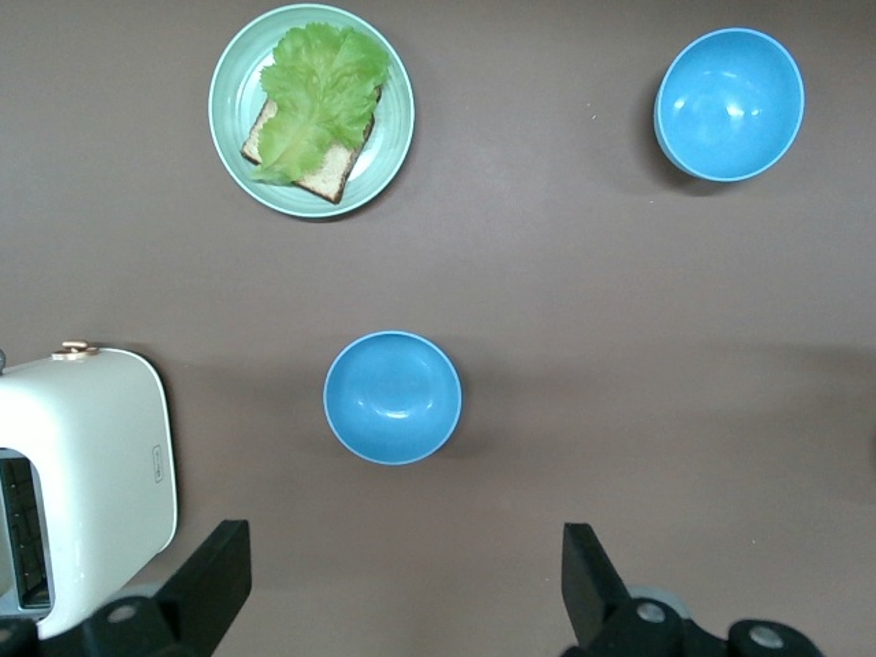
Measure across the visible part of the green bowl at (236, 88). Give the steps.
True span ≈ 20.0 cm
Edges: (236, 35), (386, 185)
Apparent span = √((386 - 236)² + (185 - 35)²) = 212 px
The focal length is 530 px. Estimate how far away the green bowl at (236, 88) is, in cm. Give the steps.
Distance = focal length · true span / apparent span = 530 · 20.0 / 212 = 50.0 cm
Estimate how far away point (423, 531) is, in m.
0.591
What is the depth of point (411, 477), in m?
0.582
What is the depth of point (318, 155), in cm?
51.0
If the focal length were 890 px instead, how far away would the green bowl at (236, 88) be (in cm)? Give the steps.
Distance = focal length · true span / apparent span = 890 · 20.0 / 212 = 84.0 cm
